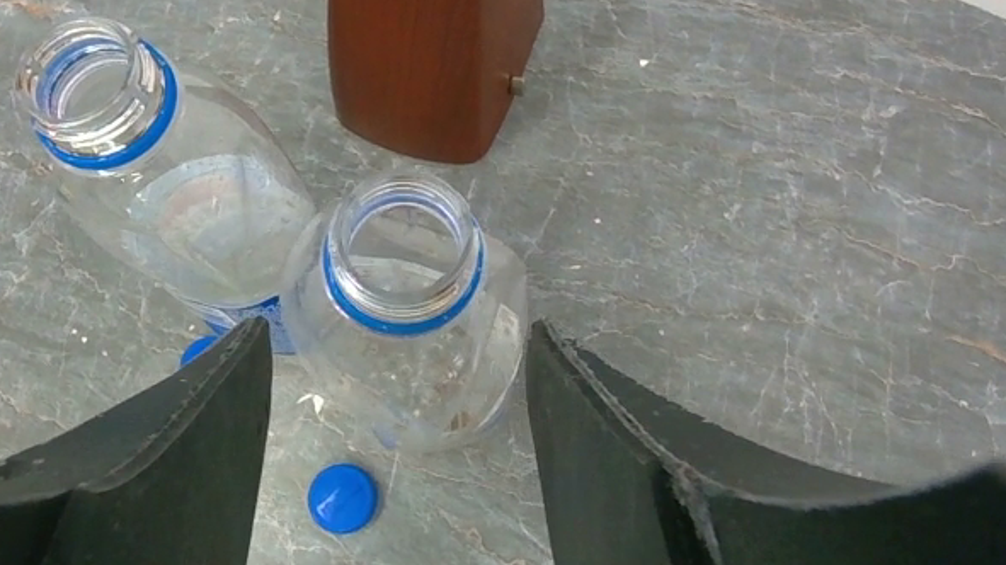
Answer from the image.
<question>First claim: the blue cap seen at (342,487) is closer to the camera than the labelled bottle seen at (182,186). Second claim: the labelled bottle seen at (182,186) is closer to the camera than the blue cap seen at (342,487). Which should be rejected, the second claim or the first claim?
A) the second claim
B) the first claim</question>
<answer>B) the first claim</answer>
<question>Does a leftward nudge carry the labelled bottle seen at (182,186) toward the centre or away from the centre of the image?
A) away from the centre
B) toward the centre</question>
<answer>A) away from the centre</answer>
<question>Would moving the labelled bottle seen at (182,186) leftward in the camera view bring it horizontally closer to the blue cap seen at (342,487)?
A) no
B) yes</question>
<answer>A) no</answer>
